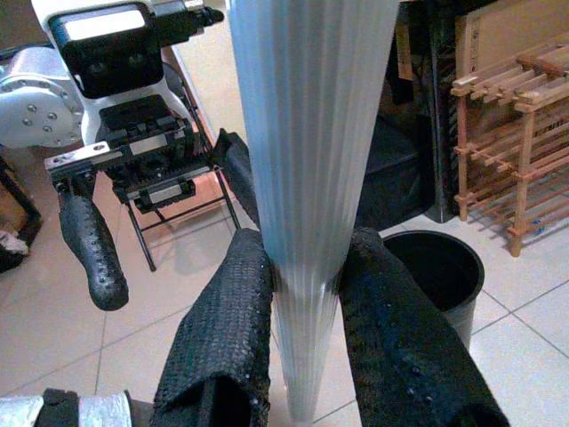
(1) What's the depth of the surface at (144, 46) in this frame? In inches, please. A rough figure will do. Write numbers in words.
Solution: seven inches
(2) How far off is the surface at (518, 371) from whoever took this picture? In inches, please. A rough figure will do. Write numbers in words.
Solution: thirty-one inches
(3) How far from the camera would you say the surface at (342, 234) is? In inches, please. A rough figure will do. Write numbers in words.
Solution: three inches
(4) Need depth of the surface at (61, 394) from the camera. In inches, please. A rough figure will do. Write numbers in words.
Solution: twelve inches
(5) Camera distance of the surface at (173, 174)? In inches, please. A rough figure will do. Write numbers in words.
Solution: eight inches
(6) Can you tell me which is farther away, the surface at (151, 122) or the surface at (276, 161)?
Solution: the surface at (151, 122)
